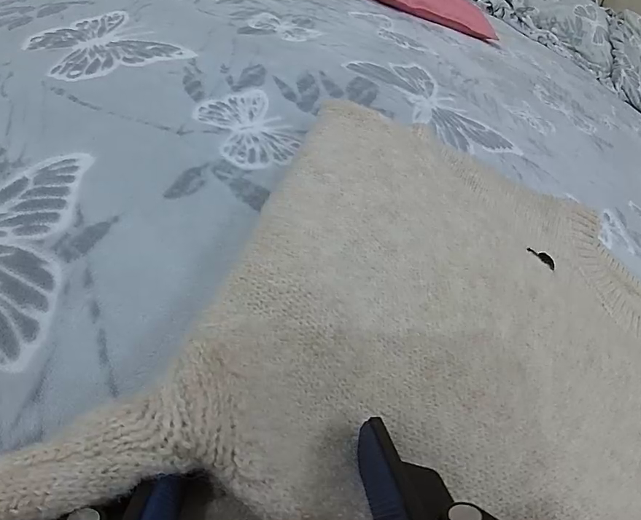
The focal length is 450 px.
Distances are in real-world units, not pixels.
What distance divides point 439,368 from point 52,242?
5.54 inches

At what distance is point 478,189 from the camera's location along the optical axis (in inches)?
8.57

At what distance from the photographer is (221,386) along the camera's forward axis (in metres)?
0.110

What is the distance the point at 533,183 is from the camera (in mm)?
296

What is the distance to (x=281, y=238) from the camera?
15.5 cm

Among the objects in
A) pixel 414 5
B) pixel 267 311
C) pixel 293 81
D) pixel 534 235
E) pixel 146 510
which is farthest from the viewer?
pixel 414 5

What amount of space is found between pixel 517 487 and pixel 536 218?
0.158m

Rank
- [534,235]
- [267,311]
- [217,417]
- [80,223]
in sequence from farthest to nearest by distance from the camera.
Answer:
[534,235] → [80,223] → [267,311] → [217,417]

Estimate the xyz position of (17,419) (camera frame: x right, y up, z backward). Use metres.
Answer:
(-0.084, -0.042, -0.098)

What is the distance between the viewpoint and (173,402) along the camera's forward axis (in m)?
0.102

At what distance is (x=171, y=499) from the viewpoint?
87mm

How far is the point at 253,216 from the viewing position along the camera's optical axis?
181mm

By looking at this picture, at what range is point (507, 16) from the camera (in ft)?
3.040

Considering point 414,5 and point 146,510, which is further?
point 414,5

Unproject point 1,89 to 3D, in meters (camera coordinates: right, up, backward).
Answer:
(-0.182, 0.109, -0.203)

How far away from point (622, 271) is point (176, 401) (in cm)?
26.7

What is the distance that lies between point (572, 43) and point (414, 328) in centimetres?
113.7

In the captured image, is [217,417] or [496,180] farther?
[496,180]

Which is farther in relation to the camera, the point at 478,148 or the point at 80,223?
the point at 478,148

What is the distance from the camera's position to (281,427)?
108 mm

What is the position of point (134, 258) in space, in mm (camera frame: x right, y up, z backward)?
(-65, 1, -149)

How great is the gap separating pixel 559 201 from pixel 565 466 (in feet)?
0.572

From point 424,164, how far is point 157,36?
8.82 inches
